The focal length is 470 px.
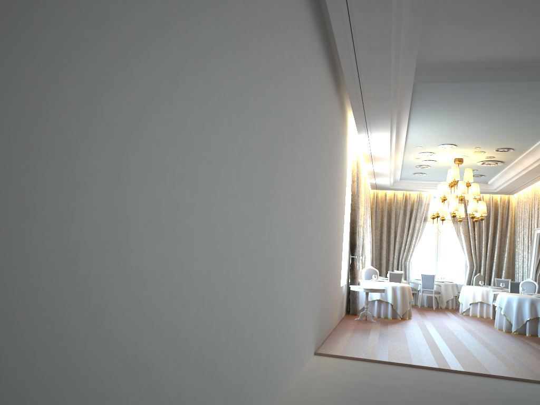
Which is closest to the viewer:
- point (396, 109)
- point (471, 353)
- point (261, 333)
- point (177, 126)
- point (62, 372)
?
point (62, 372)

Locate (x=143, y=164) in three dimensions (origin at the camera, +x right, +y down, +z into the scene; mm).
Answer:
(-512, -153, 1894)

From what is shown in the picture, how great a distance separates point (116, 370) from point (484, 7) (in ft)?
19.5

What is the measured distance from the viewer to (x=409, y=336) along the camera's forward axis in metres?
8.93

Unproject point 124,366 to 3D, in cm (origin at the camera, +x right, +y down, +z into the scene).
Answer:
(-57, 64, 182)

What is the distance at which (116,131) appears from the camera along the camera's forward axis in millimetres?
1697

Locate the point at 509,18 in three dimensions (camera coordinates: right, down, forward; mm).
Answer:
(3042, -2338, 5948)

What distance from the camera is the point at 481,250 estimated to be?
16788 mm

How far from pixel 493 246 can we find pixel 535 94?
406 inches

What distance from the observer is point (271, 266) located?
404cm

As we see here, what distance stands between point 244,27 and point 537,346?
8.74 meters

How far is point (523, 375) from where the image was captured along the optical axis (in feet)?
20.6

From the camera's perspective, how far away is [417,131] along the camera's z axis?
10472mm

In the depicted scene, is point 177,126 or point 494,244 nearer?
point 177,126

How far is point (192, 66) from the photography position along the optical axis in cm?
230

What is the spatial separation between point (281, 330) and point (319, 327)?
2.77m

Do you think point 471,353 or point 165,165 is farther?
point 471,353

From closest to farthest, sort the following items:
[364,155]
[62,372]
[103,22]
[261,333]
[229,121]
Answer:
[62,372] → [103,22] → [229,121] → [261,333] → [364,155]

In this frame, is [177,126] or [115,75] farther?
[177,126]

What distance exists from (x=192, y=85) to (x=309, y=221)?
148 inches

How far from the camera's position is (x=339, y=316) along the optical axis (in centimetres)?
1016

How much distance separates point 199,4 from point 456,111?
7687 millimetres

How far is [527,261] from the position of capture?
48.8ft
